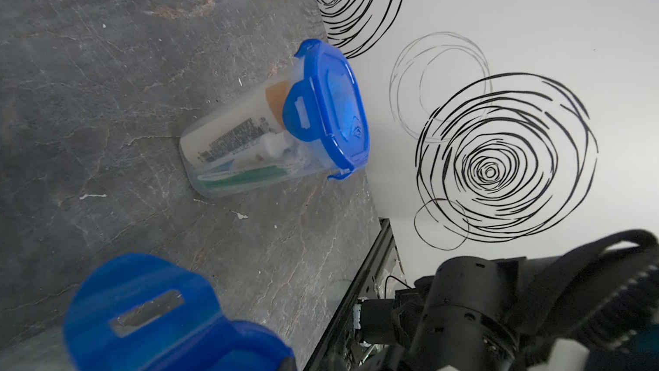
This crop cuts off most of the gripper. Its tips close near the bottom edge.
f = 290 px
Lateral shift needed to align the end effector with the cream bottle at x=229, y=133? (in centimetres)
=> 6.0 cm left
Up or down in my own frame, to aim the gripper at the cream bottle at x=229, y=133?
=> up
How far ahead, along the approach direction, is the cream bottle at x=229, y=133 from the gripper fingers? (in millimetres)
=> 157 mm
